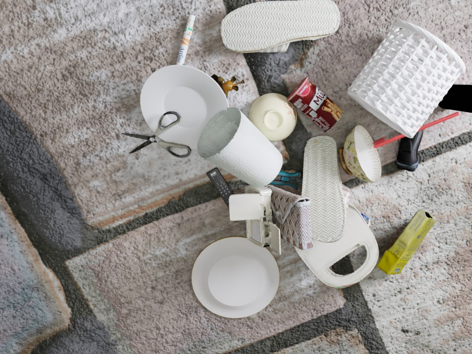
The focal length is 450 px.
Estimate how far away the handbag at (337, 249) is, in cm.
112.6
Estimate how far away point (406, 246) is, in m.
1.115
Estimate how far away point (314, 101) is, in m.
1.030
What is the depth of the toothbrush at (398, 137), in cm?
108.5
